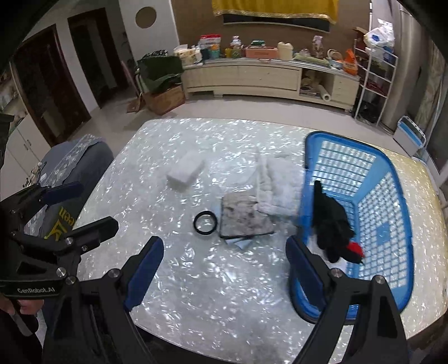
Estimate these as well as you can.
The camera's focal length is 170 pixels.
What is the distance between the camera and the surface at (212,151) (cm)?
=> 43.9 cm
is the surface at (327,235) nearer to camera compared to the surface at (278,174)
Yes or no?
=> yes
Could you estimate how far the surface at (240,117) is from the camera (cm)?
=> 130.1 cm
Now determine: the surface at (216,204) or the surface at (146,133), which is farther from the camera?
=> the surface at (146,133)
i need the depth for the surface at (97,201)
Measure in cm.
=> 38.5 cm
